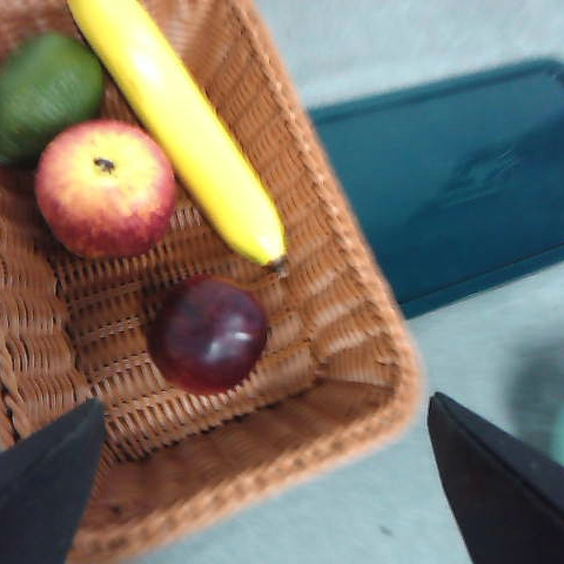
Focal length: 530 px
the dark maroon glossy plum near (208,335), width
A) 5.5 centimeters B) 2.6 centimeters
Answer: A
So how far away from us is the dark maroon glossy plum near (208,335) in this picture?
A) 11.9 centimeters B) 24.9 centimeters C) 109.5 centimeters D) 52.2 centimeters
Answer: B
